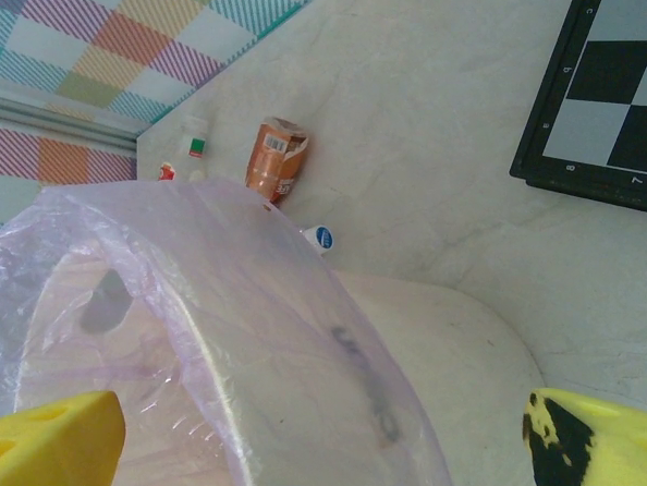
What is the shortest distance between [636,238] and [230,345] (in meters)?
0.306

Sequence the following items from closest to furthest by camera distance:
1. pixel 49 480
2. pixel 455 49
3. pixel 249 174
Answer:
1. pixel 49 480
2. pixel 455 49
3. pixel 249 174

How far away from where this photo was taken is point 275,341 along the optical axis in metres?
0.137

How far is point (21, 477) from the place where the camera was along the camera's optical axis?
0.062 m

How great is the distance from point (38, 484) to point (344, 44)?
52.3 cm

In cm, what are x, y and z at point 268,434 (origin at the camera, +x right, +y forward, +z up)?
(-1.5, 11.7, -5.3)

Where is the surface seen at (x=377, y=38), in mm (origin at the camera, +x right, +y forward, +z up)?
(59, 474, 224)

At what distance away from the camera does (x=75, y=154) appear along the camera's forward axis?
84.3 centimetres

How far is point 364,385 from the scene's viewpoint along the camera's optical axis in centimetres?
15.6

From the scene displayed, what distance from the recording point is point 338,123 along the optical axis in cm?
50.2

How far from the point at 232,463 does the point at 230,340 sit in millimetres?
33

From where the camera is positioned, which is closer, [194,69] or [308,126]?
[308,126]

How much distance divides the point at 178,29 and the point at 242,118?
0.507ft

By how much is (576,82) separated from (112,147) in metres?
0.865

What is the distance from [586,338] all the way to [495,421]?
131 mm

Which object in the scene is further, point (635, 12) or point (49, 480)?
point (635, 12)

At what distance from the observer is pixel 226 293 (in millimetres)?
139

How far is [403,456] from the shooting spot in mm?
155

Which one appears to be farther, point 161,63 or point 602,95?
point 161,63

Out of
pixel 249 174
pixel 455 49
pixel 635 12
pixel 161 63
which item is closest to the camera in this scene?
pixel 635 12

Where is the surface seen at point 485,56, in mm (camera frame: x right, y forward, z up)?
(146, 389, 168)

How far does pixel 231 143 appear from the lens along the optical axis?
646mm

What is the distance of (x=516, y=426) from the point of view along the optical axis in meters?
0.255
